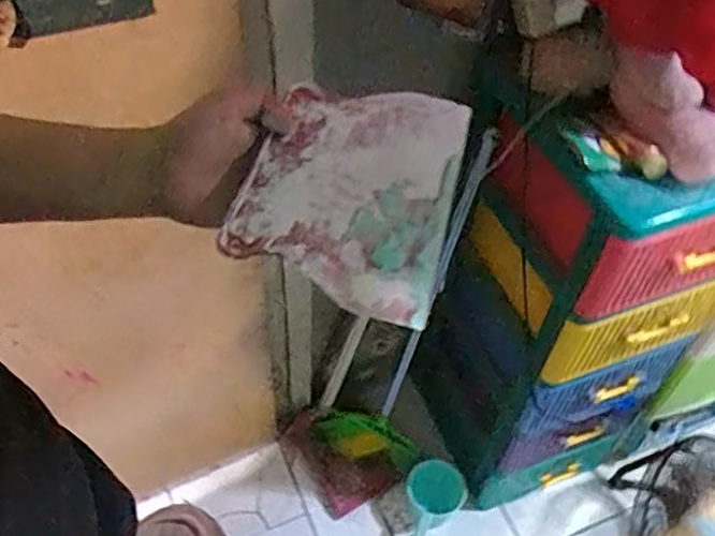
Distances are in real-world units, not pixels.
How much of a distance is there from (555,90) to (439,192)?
772mm

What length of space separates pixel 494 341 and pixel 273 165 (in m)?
1.142

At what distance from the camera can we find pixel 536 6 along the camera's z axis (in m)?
1.019

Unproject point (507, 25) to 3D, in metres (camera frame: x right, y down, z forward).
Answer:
(0.236, -0.383, 1.100)

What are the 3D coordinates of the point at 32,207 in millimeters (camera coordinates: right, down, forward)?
(-229, -43, 491)

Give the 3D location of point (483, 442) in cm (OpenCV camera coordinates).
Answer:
(30.9, 42.8, 171.0)

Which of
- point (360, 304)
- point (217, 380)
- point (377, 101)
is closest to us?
point (360, 304)

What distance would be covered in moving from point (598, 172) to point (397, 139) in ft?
2.076

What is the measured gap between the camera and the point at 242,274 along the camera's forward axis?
51.49 inches

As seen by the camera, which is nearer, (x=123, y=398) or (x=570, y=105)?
(x=570, y=105)

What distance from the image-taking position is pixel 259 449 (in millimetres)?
1897

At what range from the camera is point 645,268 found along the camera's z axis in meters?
1.112

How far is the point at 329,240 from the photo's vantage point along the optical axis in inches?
18.35

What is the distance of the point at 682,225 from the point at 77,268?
953 millimetres

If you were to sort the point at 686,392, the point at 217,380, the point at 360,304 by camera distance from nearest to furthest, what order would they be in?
1. the point at 360,304
2. the point at 217,380
3. the point at 686,392

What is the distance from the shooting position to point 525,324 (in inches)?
56.69

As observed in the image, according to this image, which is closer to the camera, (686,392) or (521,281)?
(521,281)

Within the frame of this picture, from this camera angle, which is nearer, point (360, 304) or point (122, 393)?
point (360, 304)

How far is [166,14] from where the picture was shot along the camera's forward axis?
3.011 feet

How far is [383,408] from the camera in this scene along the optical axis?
6.178ft

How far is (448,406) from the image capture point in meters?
1.763

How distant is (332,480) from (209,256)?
2.904ft

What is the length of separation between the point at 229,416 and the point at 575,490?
3.127 ft
